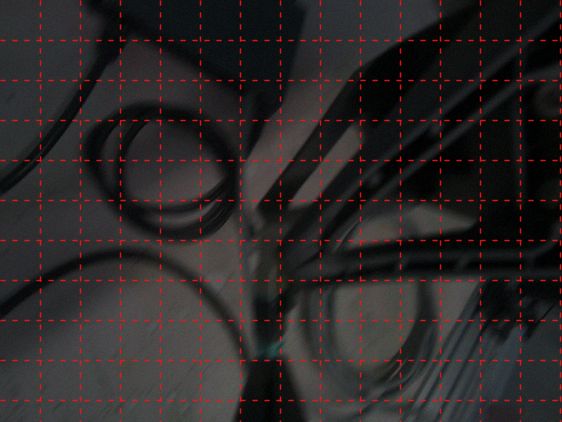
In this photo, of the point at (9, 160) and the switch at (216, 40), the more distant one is the switch at (216, 40).
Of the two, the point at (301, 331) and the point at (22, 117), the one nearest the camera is the point at (22, 117).
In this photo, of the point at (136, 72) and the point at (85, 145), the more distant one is the point at (136, 72).
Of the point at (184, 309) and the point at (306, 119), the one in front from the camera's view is the point at (184, 309).
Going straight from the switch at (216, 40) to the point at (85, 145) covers 12.6 cm.
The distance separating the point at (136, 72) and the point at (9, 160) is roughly 10.4 cm.
